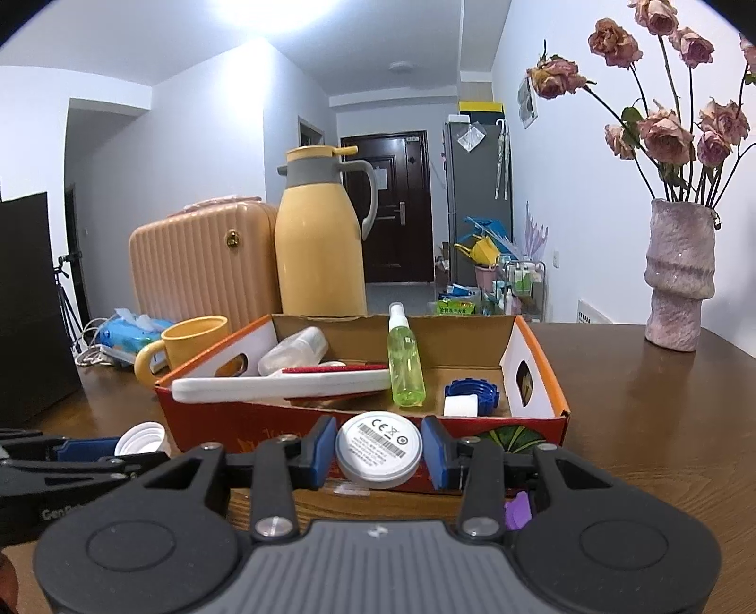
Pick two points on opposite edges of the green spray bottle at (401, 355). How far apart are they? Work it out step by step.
Physical size ≈ 3.2 cm
Edges: (388, 357), (419, 353)
Size in the image = sqrt((419 - 388)^2 + (357 - 353)^2) = 31 px
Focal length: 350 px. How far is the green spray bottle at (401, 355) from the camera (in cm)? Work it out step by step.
Depth = focal length * physical size / size in the image = 350 * 3.2 / 31 = 36.1 cm
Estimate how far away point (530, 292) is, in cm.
187.5
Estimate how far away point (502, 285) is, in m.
2.130
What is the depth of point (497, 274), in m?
2.268
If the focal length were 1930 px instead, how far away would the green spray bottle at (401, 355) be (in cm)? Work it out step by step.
Depth = focal length * physical size / size in the image = 1930 * 3.2 / 31 = 199.2 cm
